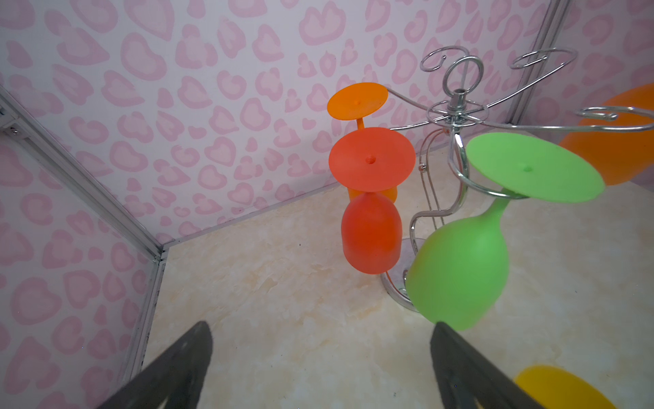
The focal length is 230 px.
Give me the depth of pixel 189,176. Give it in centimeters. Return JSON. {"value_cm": 58.9}
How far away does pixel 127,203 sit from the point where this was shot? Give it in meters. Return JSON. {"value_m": 0.583}
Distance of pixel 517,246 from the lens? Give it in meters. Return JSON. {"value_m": 0.463}
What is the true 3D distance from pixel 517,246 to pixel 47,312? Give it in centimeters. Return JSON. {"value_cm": 88.1}
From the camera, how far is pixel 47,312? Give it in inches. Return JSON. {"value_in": 15.5}
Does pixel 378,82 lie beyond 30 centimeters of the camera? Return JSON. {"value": true}
